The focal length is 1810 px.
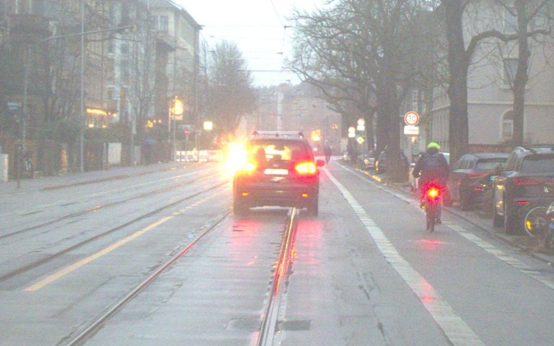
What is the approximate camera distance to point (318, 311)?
1664cm

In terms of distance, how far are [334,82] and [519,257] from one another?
46.8 meters

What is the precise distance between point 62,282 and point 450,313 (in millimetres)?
4560

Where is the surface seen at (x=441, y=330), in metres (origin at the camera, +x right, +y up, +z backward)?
(1.42, -1.36, -15.58)

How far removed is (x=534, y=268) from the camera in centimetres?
2579

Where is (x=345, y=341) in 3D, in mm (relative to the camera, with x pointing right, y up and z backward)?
(549, -1331, -14374)

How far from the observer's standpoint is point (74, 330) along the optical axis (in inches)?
581

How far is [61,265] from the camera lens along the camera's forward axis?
22190mm

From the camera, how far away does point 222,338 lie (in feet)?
48.0

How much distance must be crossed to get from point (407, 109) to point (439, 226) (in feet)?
133

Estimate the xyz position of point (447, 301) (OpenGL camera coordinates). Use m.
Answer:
(1.77, -1.33, -18.74)

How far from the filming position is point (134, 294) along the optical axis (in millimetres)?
18053

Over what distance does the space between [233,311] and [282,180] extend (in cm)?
2161

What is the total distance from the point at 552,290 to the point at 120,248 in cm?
723

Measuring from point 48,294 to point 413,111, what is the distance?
190 ft

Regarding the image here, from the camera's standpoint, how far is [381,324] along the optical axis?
15.6 m

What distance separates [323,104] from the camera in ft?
248

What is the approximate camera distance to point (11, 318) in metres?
15.3
